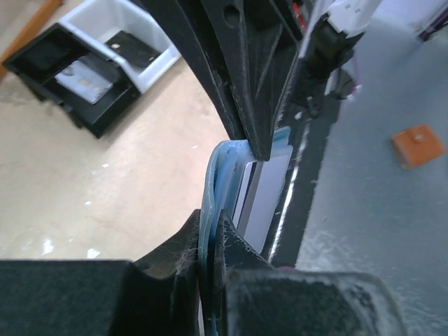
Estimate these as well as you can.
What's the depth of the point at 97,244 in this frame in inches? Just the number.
17.3
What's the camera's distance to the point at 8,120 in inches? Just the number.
18.9
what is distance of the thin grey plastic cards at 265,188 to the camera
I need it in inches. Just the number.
7.3
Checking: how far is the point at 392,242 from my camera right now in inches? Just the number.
20.4
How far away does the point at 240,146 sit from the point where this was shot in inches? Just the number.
6.0
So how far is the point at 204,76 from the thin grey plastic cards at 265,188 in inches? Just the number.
3.3
